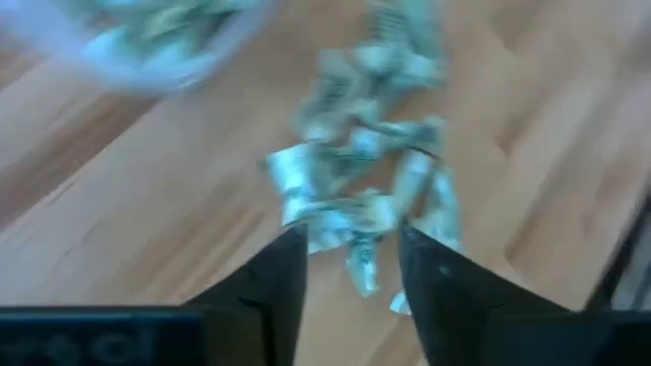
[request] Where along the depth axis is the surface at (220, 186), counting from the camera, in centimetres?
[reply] 17.2 cm
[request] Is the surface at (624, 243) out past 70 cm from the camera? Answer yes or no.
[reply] No
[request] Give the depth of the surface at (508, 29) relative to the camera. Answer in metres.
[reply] 0.249 m
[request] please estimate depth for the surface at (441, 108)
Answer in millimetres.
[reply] 223 mm
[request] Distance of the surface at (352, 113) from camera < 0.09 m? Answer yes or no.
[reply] No
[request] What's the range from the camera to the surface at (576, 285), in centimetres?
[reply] 26.1 cm
